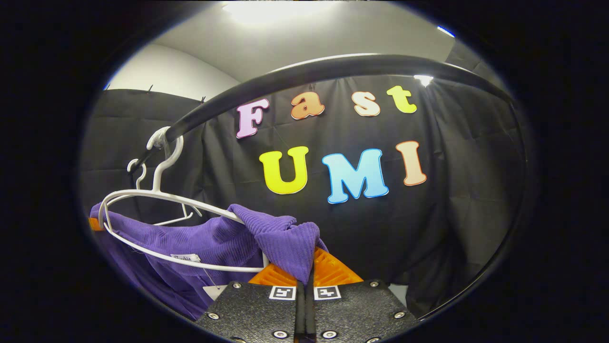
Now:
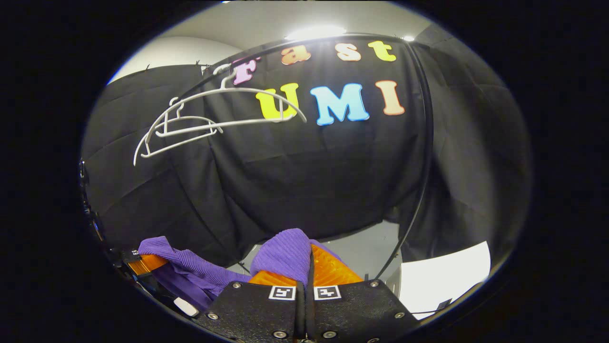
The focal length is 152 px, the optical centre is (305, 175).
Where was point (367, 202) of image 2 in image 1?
[377, 279]
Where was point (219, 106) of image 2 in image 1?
[218, 162]
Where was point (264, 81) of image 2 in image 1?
[270, 139]
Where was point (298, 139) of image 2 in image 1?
[304, 216]
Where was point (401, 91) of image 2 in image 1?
[423, 153]
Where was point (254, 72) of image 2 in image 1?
[259, 125]
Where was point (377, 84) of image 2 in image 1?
[397, 146]
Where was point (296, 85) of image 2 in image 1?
[306, 148]
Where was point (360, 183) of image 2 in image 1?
[372, 262]
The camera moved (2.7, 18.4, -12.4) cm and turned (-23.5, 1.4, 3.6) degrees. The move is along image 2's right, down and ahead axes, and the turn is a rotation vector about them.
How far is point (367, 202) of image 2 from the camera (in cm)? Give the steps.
In image 1: (377, 279)
Lens distortion: too large to triangulate
Depth by eye ≈ 115.0 cm
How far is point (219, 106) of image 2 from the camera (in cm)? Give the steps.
In image 1: (218, 162)
Lens distortion: too large to triangulate
Depth by eye ≈ 98.6 cm
